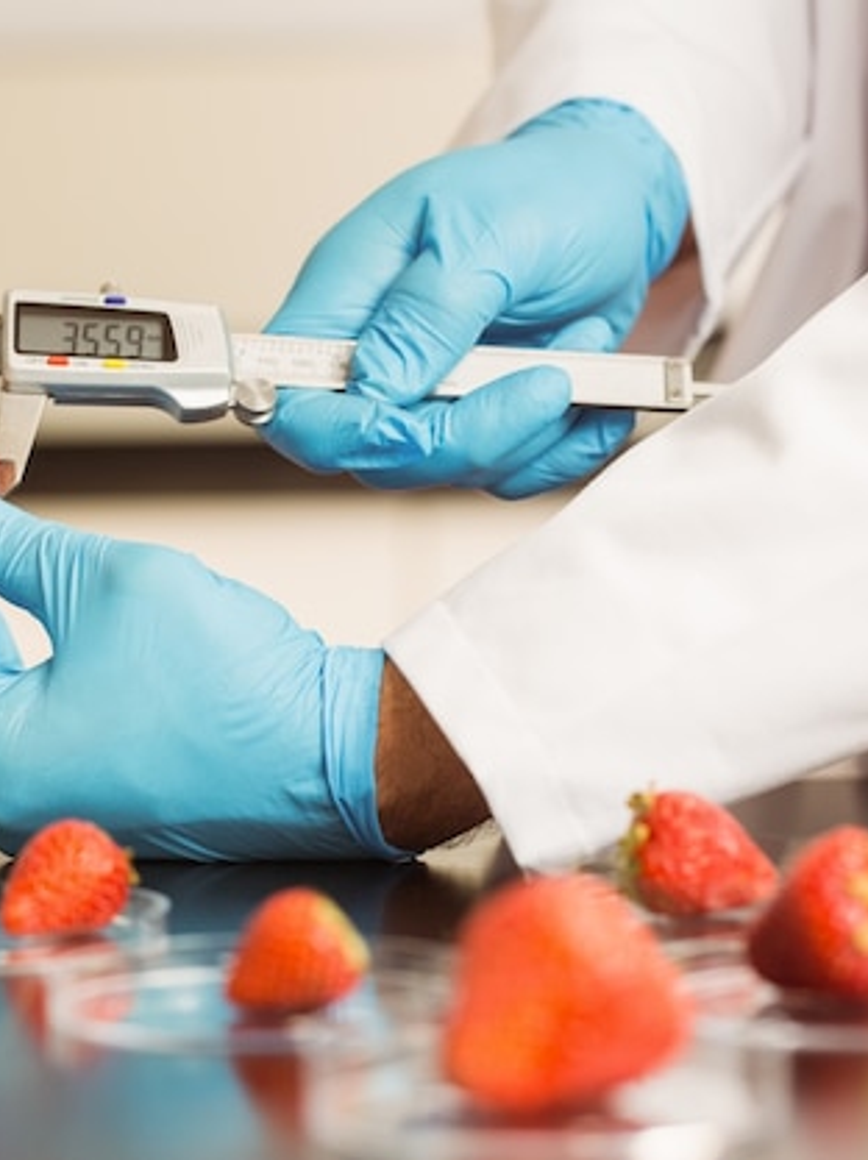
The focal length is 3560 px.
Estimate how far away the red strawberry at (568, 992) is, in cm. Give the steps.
Edges: (448, 1010), (693, 1008)
Actual size: about 4.1 cm
Apparent size = sqrt((693 - 448)^2 + (1010 - 1008)^2) = 245 px
Depth = focal length * actual size / apparent size = 3560 * 4.1 / 245 = 59.6 cm
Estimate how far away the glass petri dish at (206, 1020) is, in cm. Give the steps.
Edges: (49, 990), (447, 995)
Actual size: about 7.4 cm
Apparent size = sqrt((447 - 49)^2 + (995 - 990)^2) = 398 px
Depth = focal length * actual size / apparent size = 3560 * 7.4 / 398 = 66.2 cm
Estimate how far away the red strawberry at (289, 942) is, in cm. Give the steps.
Edges: (232, 958), (370, 958)
Actual size: about 2.5 cm
Apparent size = 370 - 232 = 138 px
Depth = focal length * actual size / apparent size = 3560 * 2.5 / 138 = 64.5 cm
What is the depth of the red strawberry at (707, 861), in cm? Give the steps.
Edges: (620, 872), (777, 872)
Actual size: about 3.3 cm
Apparent size = 777 - 620 = 157 px
Depth = focal length * actual size / apparent size = 3560 * 3.3 / 157 = 74.8 cm
